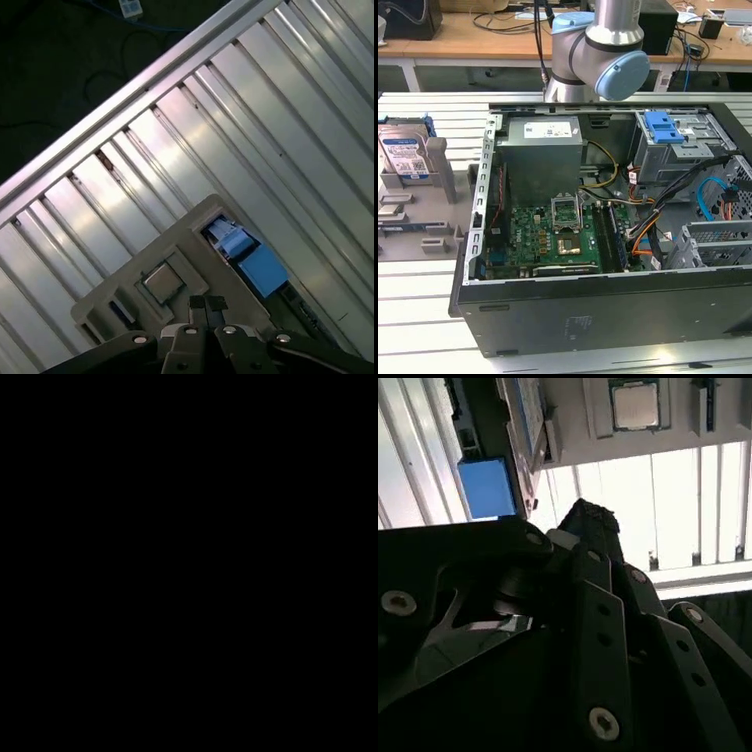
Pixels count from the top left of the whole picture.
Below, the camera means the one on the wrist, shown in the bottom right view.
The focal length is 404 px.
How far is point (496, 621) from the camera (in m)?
0.11
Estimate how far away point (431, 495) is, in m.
0.35
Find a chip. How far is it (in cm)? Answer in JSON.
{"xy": [634, 404], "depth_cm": 29.2}
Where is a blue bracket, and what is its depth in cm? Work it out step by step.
Position in the image: (488, 488)
Endpoints: (464, 492), (510, 482)
Span in pixels = √((510 − 464)² + (492 − 482)²) = 47 px
Physical span ≈ 2.2 cm
Distance from the camera = focal length × physical span / span in pixels = 404 × 2.2 / 47 = 18.9 cm
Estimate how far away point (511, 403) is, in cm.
17.2
